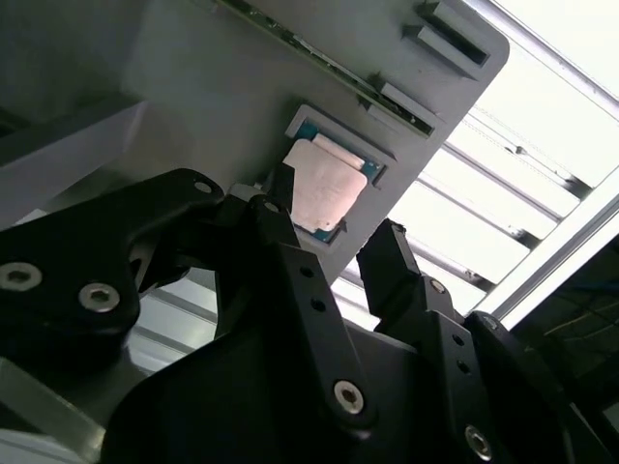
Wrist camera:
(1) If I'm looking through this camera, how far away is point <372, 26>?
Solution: 17.6 cm.
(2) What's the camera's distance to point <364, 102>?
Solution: Approximately 18.0 cm.
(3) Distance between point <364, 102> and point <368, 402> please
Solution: The distance is about 14.8 cm.
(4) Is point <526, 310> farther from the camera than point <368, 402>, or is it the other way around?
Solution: The farther one is point <526, 310>.
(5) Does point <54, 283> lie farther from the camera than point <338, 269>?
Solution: no
